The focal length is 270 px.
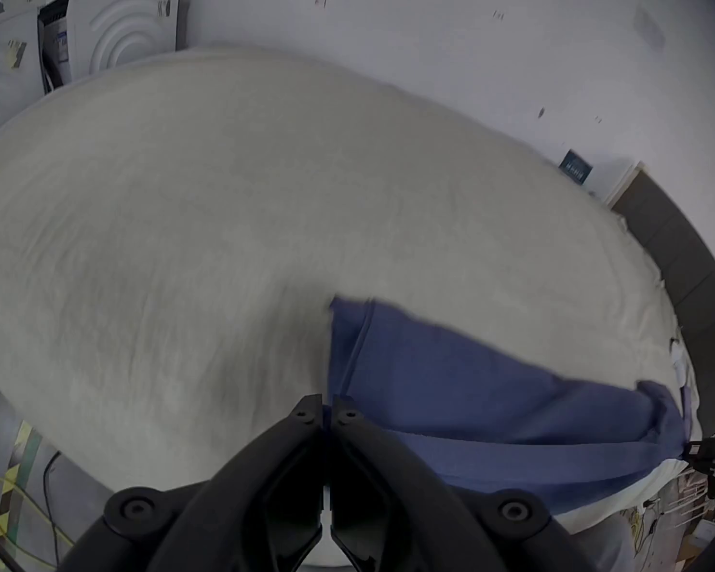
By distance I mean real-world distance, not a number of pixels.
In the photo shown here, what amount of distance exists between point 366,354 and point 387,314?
0.126 feet

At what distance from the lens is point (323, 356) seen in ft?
0.575

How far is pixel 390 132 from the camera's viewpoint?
431 mm

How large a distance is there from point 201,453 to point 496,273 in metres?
0.316

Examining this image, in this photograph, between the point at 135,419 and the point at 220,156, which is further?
the point at 220,156

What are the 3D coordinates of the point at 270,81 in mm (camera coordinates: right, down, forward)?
(-180, -450, 467)

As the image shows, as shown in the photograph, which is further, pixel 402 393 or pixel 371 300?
pixel 371 300

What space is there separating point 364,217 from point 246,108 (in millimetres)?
294

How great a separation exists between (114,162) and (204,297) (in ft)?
0.753

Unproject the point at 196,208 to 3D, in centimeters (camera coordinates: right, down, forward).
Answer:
(-14.1, -6.9, 20.7)

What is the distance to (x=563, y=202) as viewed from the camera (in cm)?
58.5

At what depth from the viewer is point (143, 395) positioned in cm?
12.0

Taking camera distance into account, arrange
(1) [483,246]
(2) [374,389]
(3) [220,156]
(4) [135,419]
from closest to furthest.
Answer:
1. (4) [135,419]
2. (2) [374,389]
3. (3) [220,156]
4. (1) [483,246]

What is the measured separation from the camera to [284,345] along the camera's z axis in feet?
0.557

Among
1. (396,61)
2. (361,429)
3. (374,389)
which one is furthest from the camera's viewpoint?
(396,61)

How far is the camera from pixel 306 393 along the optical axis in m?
0.159

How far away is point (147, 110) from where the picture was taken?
11.25 inches

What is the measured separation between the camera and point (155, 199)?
19.7 centimetres

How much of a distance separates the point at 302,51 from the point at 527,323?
1192 mm

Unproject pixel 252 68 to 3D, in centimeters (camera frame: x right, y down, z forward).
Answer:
(-25.7, -56.9, 52.5)

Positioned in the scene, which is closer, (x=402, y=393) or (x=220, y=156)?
(x=402, y=393)

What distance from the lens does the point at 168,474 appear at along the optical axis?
103 mm

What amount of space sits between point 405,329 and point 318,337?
0.224 ft
